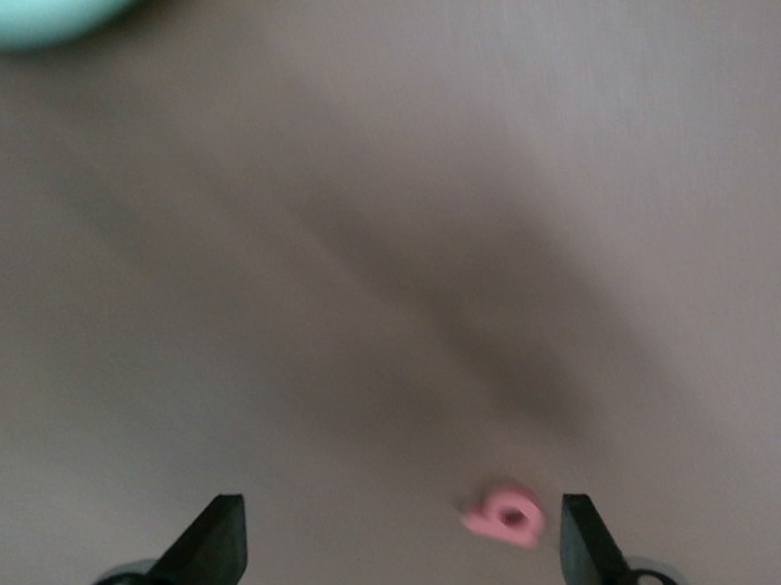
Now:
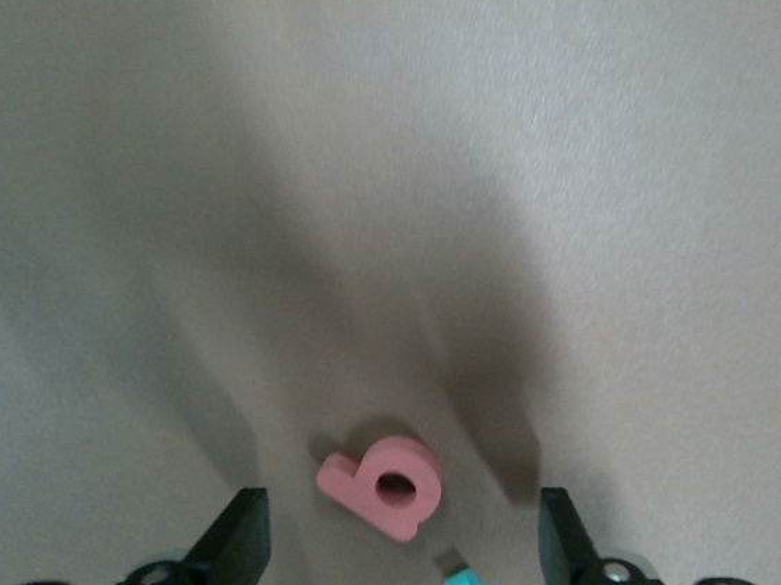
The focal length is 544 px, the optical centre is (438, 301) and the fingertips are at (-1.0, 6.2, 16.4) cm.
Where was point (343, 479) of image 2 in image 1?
[478, 519]
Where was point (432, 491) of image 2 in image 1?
[533, 517]
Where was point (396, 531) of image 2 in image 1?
[522, 543]
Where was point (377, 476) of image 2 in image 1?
[495, 514]
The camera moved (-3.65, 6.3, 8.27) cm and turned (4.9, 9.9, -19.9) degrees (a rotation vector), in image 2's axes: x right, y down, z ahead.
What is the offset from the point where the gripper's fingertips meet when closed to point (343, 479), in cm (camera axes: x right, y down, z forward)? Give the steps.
In image 1: (478, 519)
Lens distortion: small
With the camera's turn undone = (478, 519) rotated by (-4.9, -9.9, 19.9) degrees = (296, 562)
Shift in y = 562 - 479 = 83 px
Pixels from centre = 562 - 301 = 261 px
Depth = (focal length * move down - pixels from centre * move ahead) / shift = (544 * 6.3 - 261 * 8.27) / 83 = (3427.2 - 2158.47) / 83 = 1268.73 / 83 = 15.3 cm
Right of the camera = (x - centre x) * depth / focal length = (343 - 438) * 15.3 / 544 = -2.7 cm
Down from the camera = (y - centre y) * depth / focal length = (479 - 301) * 15.3 / 544 = 5.0 cm
Offset = (right, down, depth) - fingertips = (-2.7, 5.0, 15.3) - (-1.0, 6.2, 16.4) = (-1.7, -1.2, -1.1) cm
Between the fingers? maybe
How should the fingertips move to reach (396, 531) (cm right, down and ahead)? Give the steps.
In image 1: (522, 543)
Lens distortion: small
With the camera's turn undone = (522, 543) rotated by (-4.9, -9.9, 19.9) degrees = (331, 599)
Shift in y = 599 - 531 = 68 px
Pixels from centre = 599 - 301 = 298 px
Depth = (focal length * move down - pixels from centre * move ahead) / shift = (544 * 6.3 - 298 * 8.27) / 68 = (3427.2 - 2464.46) / 68 = 962.74 / 68 = 14.2 cm
Right of the camera = (x - centre x) * depth / focal length = (396 - 438) * 14.2 / 544 = -1.1 cm
Down from the camera = (y - centre y) * depth / focal length = (531 - 301) * 14.2 / 544 = 6.0 cm
Offset = (right, down, depth) - fingertips = (-1.1, 6.0, 14.2) - (-1.0, 6.2, 16.4) = (-0.1, -0.2, -2.2) cm
Between the fingers? yes
